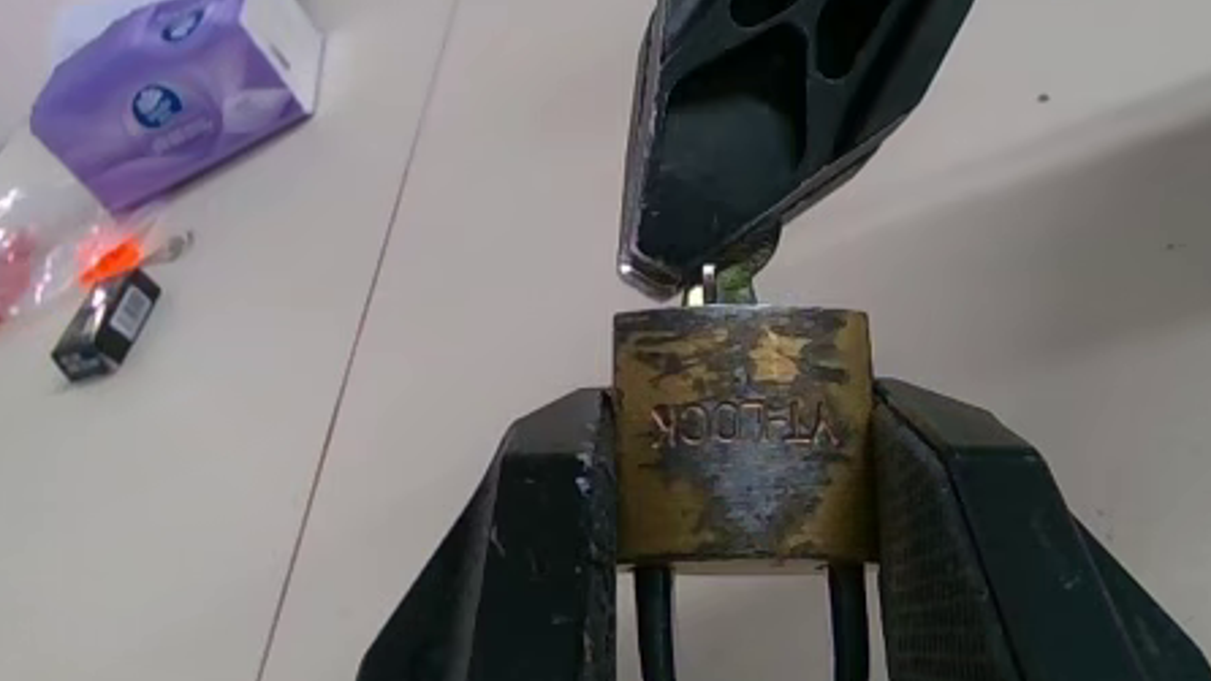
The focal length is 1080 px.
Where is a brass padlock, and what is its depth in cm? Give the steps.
Position in the image: (742, 400)
Edges: (741, 304), (746, 564)
Size in pixels = √((746 - 741)² + (564 - 304)²) = 260 px
Actual size ≈ 2.3 cm
Distance = focal length × actual size / size in pixels = 1080 × 2.3 / 260 = 9.6 cm
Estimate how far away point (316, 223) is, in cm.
40.4
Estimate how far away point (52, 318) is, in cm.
44.4
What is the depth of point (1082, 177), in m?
0.250
